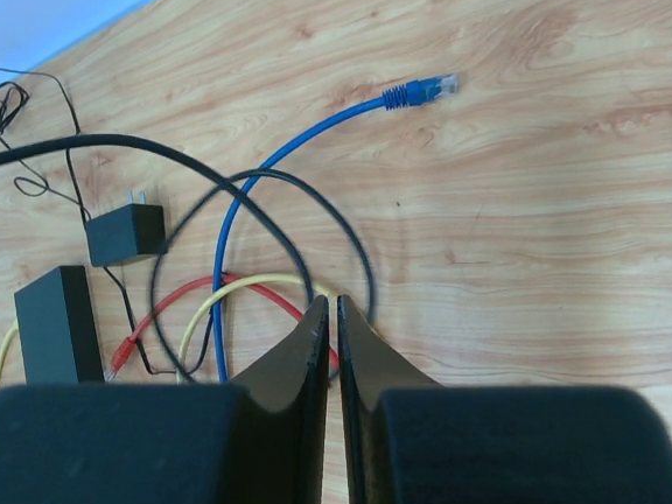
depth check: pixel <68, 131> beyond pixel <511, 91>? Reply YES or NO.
YES

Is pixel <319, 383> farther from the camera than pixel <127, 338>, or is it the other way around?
pixel <127, 338>

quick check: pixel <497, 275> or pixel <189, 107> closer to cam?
pixel <497, 275>

